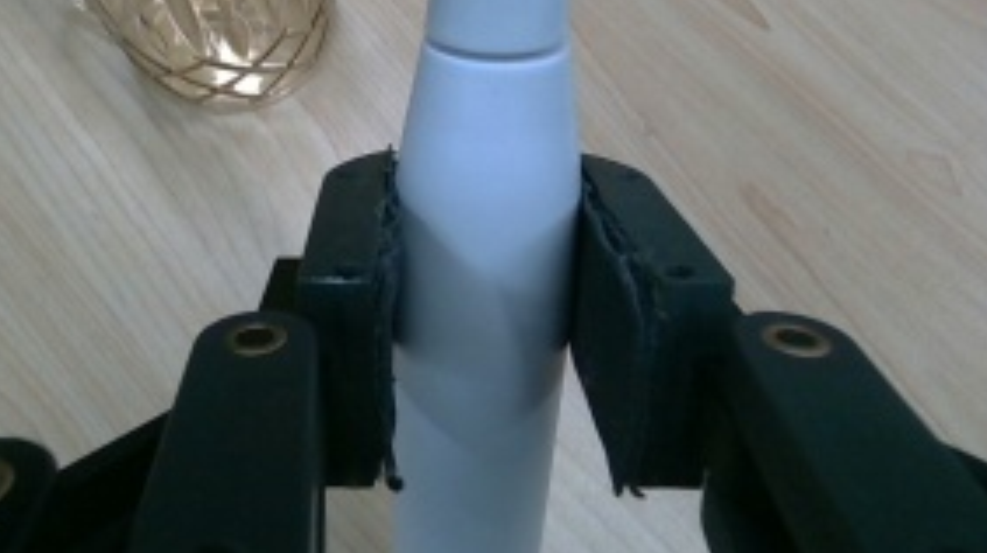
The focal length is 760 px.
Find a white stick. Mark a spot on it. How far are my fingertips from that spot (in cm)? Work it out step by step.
Where the fingertips would meet: pixel (474, 225), depth ≈ 11.2 cm
White stick: pixel (491, 155), depth ≈ 8.6 cm
Ahead = object depth − fingertip depth = 8.6 − 11.2 = -2.6 cm
Right of the fingertips ≈ 0.0 cm
Down from the fingertips ≈ -1.0 cm
Distance = √(ahead² + right² + down²) = √((-2.6)² + 0.0² + (-1.0)²) = 2.8 cm
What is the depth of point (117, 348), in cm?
22.2
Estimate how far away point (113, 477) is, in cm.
6.6
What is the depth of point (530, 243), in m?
0.091
